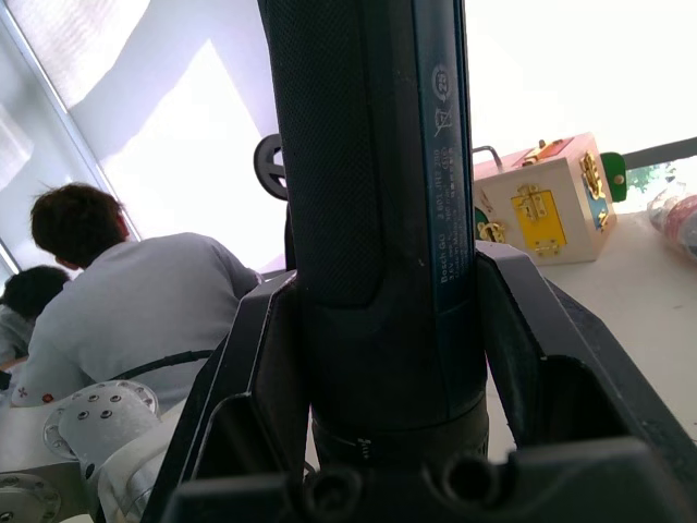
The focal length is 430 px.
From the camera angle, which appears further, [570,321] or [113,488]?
[113,488]

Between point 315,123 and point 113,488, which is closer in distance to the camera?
point 315,123

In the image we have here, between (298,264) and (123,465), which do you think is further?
(123,465)

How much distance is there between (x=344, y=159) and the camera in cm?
7.0

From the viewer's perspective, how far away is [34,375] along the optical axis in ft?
2.638

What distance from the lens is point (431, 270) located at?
0.242 feet

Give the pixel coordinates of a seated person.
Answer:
(132, 306)

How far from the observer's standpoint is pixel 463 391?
0.082m

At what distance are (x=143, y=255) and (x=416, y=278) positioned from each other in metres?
0.938

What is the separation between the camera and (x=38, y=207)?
3.064 feet

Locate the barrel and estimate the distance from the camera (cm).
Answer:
(377, 163), 7.0 cm

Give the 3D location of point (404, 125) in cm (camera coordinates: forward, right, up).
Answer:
(6.8, 0.9, 2.1)

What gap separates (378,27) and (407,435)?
7.2 cm

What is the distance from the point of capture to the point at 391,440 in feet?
0.272

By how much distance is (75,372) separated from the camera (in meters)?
0.818

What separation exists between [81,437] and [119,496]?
5.2 cm

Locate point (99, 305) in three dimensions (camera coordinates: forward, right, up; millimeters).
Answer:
(839, -493, -93)

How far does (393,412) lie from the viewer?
0.265ft

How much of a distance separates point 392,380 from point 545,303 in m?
0.030
